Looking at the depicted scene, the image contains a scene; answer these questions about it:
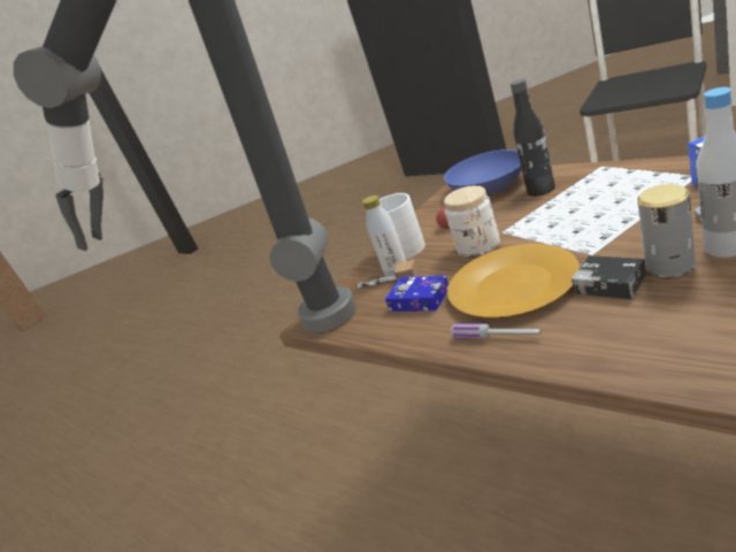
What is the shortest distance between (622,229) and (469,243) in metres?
0.259

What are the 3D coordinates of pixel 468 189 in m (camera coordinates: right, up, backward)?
(0.184, 0.158, -1.052)

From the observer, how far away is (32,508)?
6.827ft

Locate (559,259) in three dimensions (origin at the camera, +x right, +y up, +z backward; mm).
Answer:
(311, 27, -929)

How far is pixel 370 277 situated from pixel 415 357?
302mm

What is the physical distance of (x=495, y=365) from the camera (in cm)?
78.1

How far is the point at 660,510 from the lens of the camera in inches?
49.74

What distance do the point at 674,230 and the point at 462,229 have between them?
0.359 meters

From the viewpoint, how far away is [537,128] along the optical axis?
1.124m

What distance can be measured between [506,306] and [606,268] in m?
0.155

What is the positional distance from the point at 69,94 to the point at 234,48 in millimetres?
245

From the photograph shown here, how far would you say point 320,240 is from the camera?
976mm

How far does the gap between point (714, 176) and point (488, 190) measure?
1.720 ft

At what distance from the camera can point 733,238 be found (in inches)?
31.09

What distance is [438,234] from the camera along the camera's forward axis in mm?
1195

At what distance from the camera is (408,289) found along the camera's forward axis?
98.2 centimetres

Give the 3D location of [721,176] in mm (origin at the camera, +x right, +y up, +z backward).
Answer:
(470, 132, -751)

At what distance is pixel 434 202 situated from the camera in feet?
4.421
